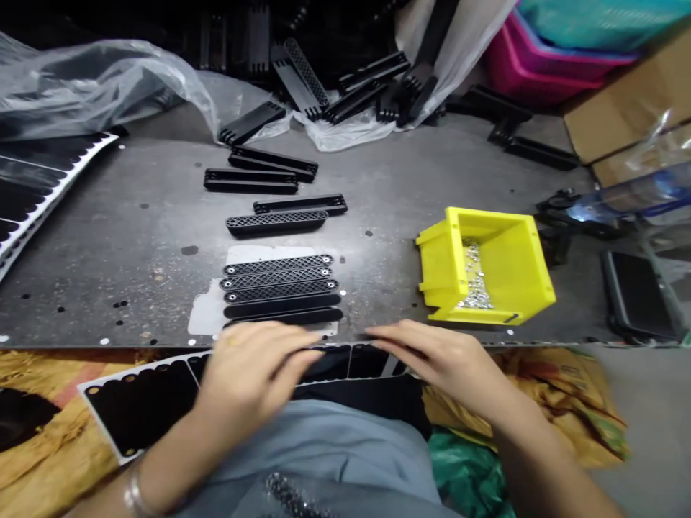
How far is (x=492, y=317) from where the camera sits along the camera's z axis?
1.077 feet

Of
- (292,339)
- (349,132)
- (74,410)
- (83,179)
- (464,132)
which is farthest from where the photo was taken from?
(464,132)

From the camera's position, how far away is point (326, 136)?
391 millimetres

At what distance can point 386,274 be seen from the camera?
346 mm

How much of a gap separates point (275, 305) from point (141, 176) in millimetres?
311

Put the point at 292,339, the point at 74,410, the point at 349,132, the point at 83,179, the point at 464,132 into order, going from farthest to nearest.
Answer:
the point at 464,132, the point at 349,132, the point at 83,179, the point at 74,410, the point at 292,339

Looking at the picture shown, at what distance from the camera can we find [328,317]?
0.267 m

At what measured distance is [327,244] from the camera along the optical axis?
0.332 m

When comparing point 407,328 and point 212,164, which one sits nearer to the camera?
point 407,328

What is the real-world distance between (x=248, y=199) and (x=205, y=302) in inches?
7.99

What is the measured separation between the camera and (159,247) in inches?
10.11

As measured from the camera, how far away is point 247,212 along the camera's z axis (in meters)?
0.314

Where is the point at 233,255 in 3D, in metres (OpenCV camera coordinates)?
(-0.151, -0.005, 0.283)

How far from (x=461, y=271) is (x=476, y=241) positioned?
140 millimetres

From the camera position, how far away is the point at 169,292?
0.246 metres

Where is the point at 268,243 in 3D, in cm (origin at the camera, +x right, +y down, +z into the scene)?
(-10.9, -2.8, 30.5)

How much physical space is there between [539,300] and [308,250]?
0.918ft

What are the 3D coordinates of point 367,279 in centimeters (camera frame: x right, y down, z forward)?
(2.7, 3.9, 33.3)

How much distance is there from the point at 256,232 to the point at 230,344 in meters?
0.193

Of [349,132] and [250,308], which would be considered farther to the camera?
[349,132]

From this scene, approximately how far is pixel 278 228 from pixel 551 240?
0.441 m

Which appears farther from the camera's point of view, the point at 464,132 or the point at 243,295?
the point at 464,132

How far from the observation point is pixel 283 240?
31.3 centimetres
